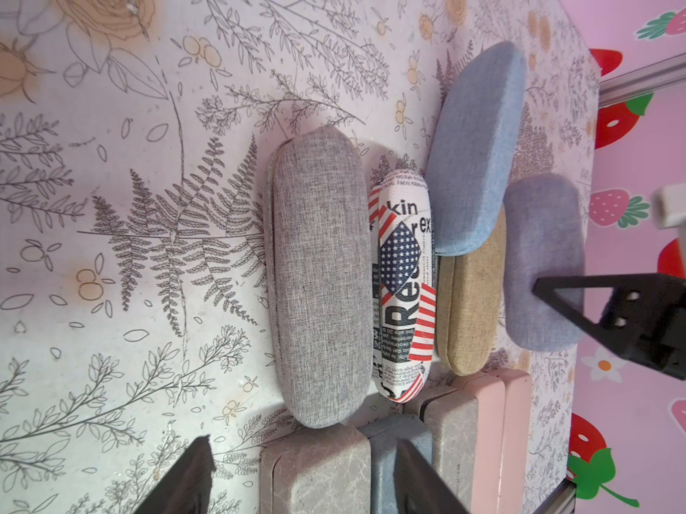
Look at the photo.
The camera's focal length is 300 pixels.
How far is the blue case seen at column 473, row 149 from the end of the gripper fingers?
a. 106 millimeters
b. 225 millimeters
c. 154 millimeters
b
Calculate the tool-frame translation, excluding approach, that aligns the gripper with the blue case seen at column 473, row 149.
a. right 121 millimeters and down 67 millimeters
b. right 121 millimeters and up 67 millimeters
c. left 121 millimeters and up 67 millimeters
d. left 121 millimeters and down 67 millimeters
b
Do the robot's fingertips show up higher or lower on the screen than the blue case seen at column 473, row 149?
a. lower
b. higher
a
